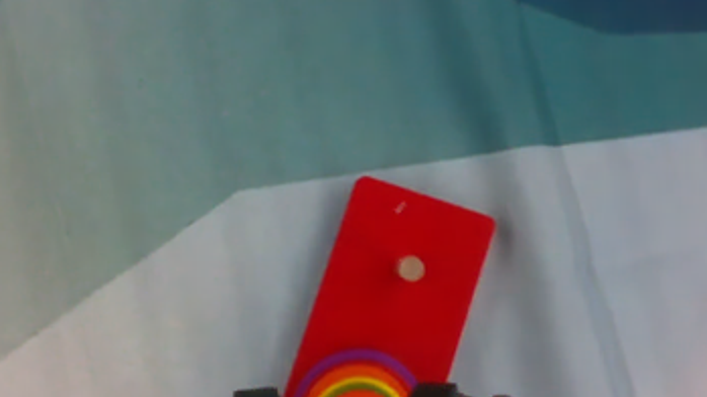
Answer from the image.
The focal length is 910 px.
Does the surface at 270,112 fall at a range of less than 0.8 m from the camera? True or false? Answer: True.
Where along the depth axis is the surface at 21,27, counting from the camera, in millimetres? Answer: 380 mm.
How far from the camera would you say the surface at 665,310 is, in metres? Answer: 0.376 m.
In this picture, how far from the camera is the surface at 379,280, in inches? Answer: 14.3 in.
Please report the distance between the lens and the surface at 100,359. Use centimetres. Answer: 37.0 cm.
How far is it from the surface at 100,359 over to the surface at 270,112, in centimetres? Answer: 12.1 cm.
